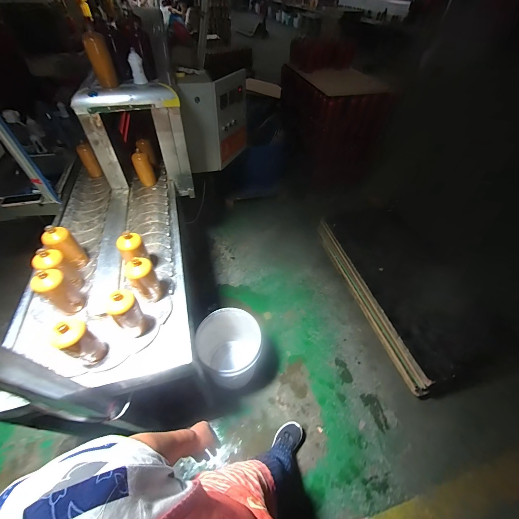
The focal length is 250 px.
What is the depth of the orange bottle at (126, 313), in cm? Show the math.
Edge pixels: (110, 294), (146, 329)
True size: about 15.4 cm
Size in the image = sqrt((146 - 110)^2 + (329 - 294)^2) = 50 px
Distance from the camera = focal length * true size / size in the image = 250 * 15.4 / 50 = 77.0 cm
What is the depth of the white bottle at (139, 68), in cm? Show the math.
Edge pixels: (131, 47), (141, 85)
True size: about 16.4 cm
Size in the image = sqrt((141 - 131)^2 + (85 - 47)^2) = 39 px
Distance from the camera = focal length * true size / size in the image = 250 * 16.4 / 39 = 105.1 cm
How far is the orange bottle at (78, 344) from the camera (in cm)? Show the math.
Edge pixels: (53, 326), (106, 354)
True size: about 16.6 cm
Size in the image = sqrt((106 - 53)^2 + (354 - 326)^2) = 60 px
Distance from the camera = focal length * true size / size in the image = 250 * 16.6 / 60 = 69.2 cm
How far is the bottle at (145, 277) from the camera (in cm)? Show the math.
Edge pixels: (134, 257), (153, 302)
True size: about 16.6 cm
Size in the image = sqrt((153 - 134)^2 + (302 - 257)^2) = 49 px
Distance from the camera = focal length * true size / size in the image = 250 * 16.6 / 49 = 84.7 cm
